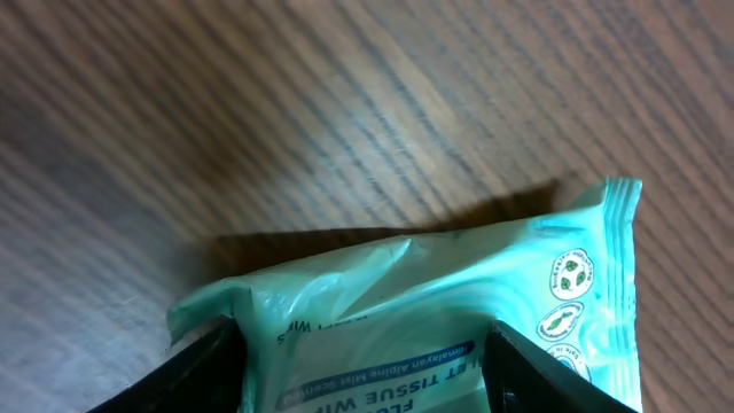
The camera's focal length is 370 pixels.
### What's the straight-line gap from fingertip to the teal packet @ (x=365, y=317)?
1.4 cm

